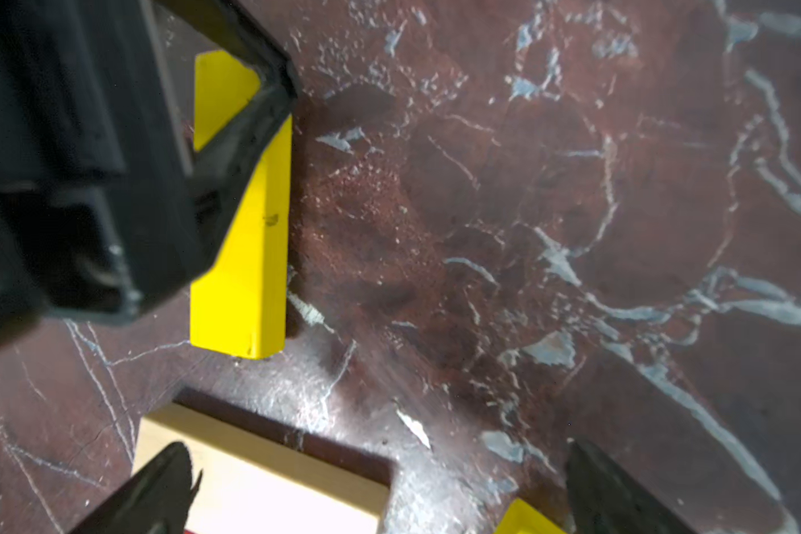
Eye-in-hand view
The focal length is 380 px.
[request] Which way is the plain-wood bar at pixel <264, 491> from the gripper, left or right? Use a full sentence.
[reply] Relative to my fingers, the plain-wood bar at pixel <264, 491> is on my left.
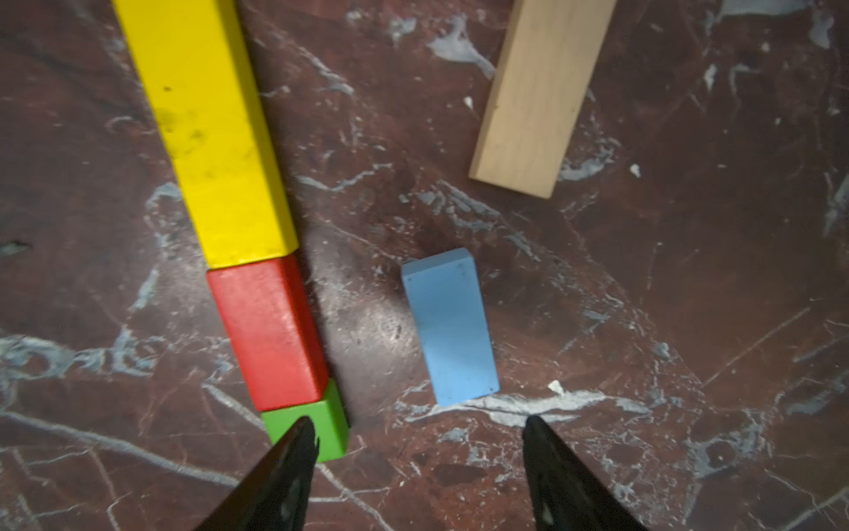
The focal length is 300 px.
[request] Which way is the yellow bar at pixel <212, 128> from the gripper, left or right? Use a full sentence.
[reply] Relative to my fingers, the yellow bar at pixel <212, 128> is on my left.
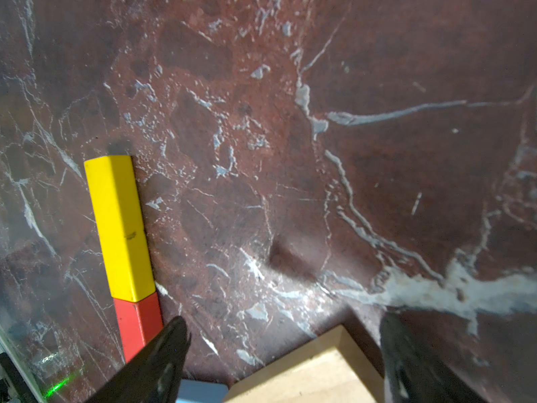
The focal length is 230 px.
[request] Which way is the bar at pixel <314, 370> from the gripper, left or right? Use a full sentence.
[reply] Relative to my fingers, the bar at pixel <314, 370> is on my right.
